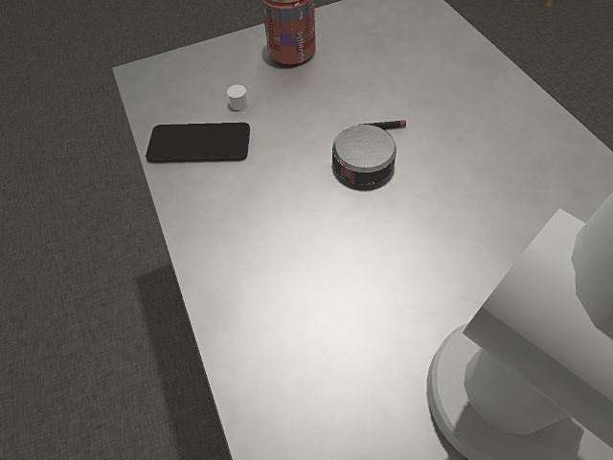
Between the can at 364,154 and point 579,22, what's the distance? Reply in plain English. The can at 364,154 and point 579,22 are 195.3 cm apart.
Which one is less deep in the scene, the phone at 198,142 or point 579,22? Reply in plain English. Of the phone at 198,142 and point 579,22, the lower depth value goes to the phone at 198,142.
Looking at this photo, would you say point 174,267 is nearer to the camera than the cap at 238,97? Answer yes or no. Yes.
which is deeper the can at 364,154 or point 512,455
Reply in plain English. Of the can at 364,154 and point 512,455, the one farther from the camera is the can at 364,154.
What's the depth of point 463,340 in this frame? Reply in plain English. The camera sees point 463,340 at a depth of 44.5 cm.
